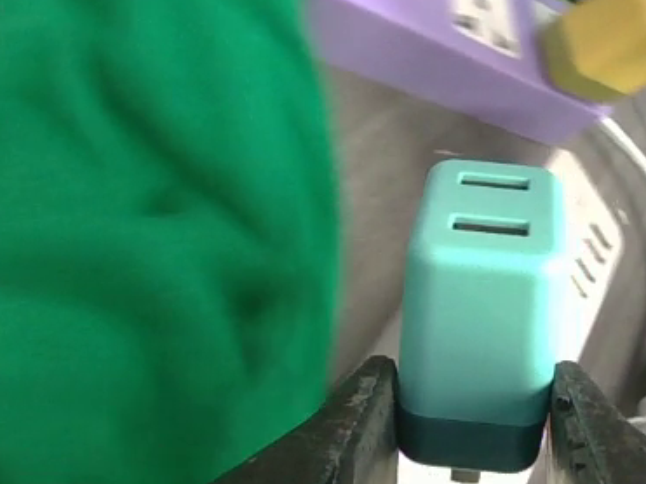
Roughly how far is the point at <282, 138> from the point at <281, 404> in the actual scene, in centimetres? 6.1
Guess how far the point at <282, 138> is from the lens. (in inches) 7.0
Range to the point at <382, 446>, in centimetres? 11.2
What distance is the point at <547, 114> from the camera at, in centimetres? 29.2
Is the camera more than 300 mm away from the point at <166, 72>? No.
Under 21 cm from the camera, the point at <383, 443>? Yes.
